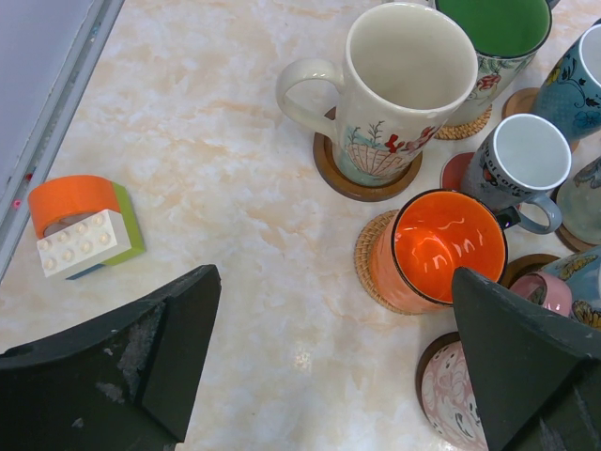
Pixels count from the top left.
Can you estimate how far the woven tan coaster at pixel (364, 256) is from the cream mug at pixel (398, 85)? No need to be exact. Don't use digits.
fifteen centimetres
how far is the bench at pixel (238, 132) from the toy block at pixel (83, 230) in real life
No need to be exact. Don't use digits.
seventeen centimetres
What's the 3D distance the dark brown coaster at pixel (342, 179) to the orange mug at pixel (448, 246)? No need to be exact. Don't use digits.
twelve centimetres
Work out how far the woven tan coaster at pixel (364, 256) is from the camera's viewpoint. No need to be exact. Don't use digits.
thirty-seven centimetres
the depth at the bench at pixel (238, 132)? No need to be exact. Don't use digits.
forty-one centimetres
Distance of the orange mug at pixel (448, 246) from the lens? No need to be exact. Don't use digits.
thirty-five centimetres
